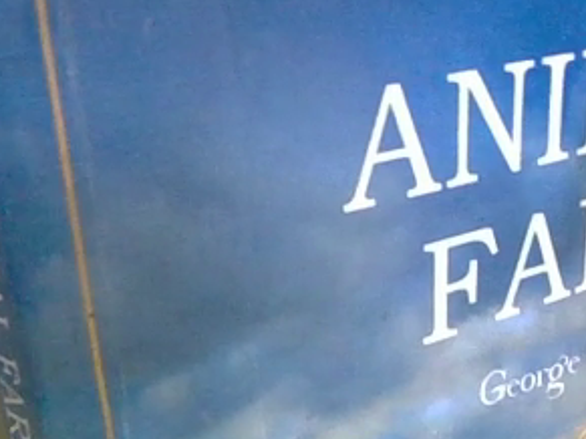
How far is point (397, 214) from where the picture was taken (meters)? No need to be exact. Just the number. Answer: 0.08
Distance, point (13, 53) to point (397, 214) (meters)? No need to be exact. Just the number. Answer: 0.04
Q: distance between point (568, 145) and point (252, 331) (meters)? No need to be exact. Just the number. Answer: 0.04
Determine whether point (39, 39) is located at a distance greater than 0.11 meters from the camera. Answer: no
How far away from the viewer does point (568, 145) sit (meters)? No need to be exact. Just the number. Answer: 0.09
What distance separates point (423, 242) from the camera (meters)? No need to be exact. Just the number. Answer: 0.09
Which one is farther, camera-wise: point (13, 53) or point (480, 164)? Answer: point (480, 164)
